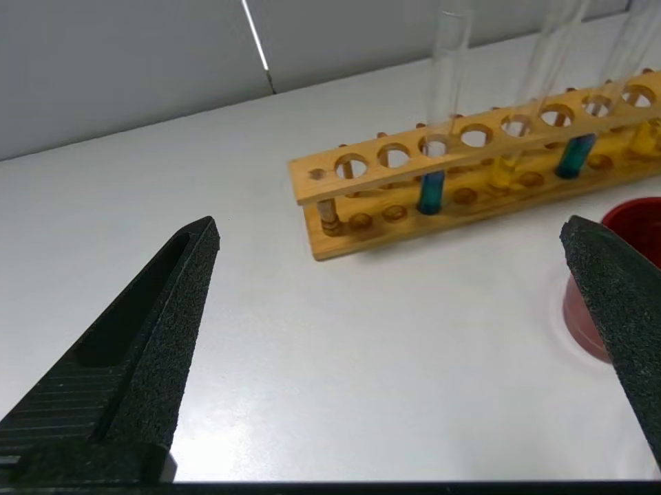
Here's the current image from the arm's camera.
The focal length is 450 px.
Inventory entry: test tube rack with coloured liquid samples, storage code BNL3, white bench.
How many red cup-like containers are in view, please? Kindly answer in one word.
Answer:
One
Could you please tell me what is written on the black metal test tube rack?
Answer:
The rack is actually light brown and looks wooden rather than black metal, and no writing is visible on it.
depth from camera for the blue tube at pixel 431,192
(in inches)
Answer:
approx. 13.2 in
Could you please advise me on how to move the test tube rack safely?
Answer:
Please keep it level and move it slowly so that the liquid in the tubes doesn't spill.
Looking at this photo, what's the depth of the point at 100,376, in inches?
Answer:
approx. 2.9 in
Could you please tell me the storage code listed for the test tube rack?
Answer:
Storage code BNL3
